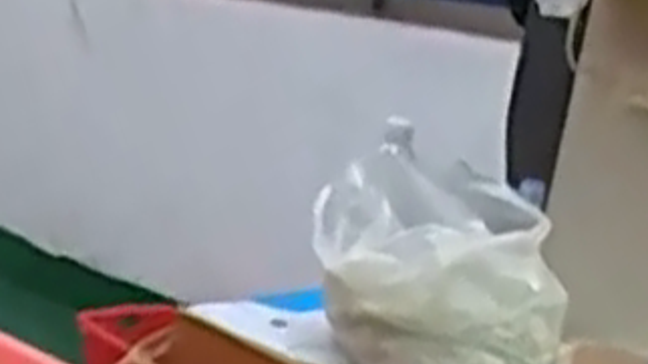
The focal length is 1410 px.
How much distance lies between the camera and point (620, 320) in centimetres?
130.2

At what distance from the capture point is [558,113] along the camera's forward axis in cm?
136.4

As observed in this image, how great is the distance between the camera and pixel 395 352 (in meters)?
1.227

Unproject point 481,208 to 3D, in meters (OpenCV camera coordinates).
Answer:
(0.140, 0.023, 1.287)

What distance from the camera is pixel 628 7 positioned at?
1.244m

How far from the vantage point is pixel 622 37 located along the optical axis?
4.192 ft

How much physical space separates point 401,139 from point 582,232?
236 mm

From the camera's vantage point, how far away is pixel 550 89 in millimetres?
1360

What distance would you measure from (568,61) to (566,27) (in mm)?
34

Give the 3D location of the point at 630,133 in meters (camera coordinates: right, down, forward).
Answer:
(0.275, -0.044, 1.310)

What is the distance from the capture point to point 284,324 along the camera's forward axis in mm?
1397

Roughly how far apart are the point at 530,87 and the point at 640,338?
10.07 inches

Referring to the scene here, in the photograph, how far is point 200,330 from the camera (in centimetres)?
132.4

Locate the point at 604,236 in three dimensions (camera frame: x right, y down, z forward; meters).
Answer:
(0.253, 0.049, 1.321)

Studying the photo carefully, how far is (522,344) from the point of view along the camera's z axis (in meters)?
1.259
